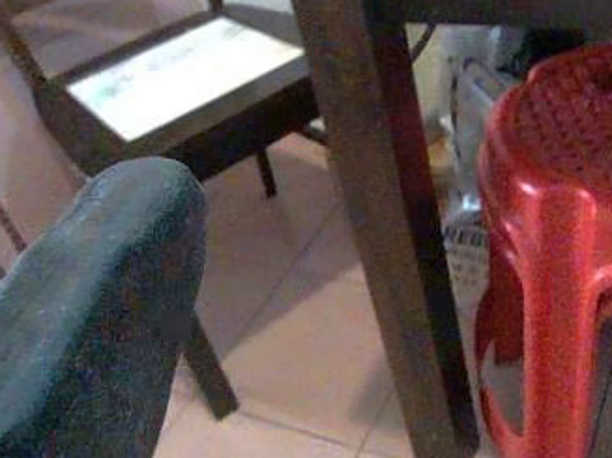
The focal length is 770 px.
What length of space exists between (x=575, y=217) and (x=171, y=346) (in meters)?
0.537

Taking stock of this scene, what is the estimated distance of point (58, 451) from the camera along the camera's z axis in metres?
0.067

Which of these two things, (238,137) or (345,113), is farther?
(238,137)

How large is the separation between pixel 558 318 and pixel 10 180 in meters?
0.935

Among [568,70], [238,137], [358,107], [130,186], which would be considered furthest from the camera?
[238,137]

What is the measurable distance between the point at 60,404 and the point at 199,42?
1.056 metres

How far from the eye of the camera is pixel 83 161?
2.953 feet

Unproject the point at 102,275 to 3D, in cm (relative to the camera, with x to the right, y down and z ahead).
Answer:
(-1.9, 0.4, 7.5)

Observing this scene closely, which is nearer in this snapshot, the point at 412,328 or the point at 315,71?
the point at 315,71

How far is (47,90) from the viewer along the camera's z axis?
1.068m

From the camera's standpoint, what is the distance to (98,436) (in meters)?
0.074

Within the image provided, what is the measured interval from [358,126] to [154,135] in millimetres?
370

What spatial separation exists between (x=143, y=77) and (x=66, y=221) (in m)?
0.986

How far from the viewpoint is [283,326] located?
1.209 m

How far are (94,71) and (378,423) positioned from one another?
614 mm

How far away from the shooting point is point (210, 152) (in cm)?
89.4

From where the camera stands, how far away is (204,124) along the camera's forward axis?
0.889m

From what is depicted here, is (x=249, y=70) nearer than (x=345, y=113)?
No

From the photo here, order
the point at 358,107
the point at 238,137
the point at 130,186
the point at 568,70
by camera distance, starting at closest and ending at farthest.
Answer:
the point at 130,186
the point at 358,107
the point at 568,70
the point at 238,137

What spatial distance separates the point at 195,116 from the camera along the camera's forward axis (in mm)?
912

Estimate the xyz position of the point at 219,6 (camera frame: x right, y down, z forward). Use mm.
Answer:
(-131, -343, 1173)

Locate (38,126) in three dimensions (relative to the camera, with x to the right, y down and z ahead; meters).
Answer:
(-0.422, -0.167, 1.271)

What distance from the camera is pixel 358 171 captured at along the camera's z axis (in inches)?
25.20
